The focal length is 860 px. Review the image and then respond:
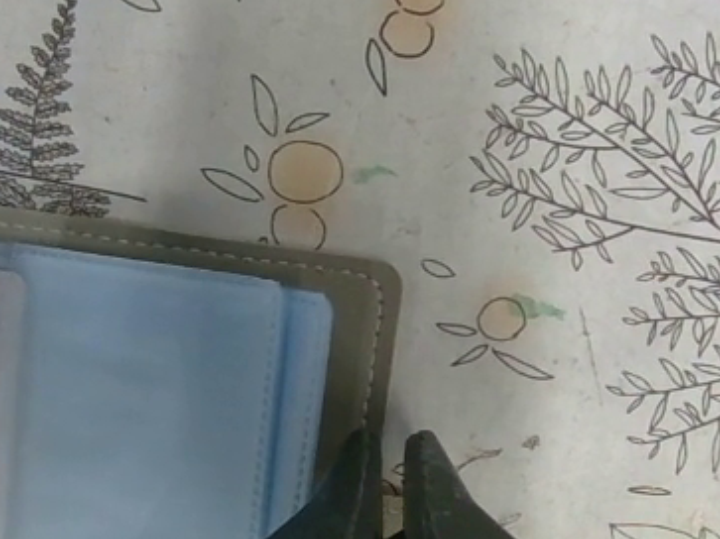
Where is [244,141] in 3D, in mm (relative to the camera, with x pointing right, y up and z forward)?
(-20, 22, 151)

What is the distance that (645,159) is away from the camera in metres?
0.151

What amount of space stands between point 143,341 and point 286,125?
0.044 meters

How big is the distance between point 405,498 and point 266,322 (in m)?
0.047

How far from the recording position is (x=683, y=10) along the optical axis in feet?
0.493

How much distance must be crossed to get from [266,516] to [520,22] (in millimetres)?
95

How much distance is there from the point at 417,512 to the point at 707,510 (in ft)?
0.260

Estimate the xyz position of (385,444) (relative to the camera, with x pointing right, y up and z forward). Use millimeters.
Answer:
(5, -32, 153)

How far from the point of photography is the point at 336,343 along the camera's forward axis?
0.499 ft

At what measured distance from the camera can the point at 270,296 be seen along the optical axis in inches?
5.68

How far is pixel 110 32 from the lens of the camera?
150 millimetres

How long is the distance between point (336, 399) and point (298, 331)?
0.016 meters

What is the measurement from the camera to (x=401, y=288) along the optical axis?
0.152 m

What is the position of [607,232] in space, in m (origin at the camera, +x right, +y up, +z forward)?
(0.044, 0.006, 0.152)

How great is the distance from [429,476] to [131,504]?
2.26 inches

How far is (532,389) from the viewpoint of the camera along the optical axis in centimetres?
15.3

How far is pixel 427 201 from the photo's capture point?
5.96 inches

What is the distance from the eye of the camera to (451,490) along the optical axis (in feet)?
0.362
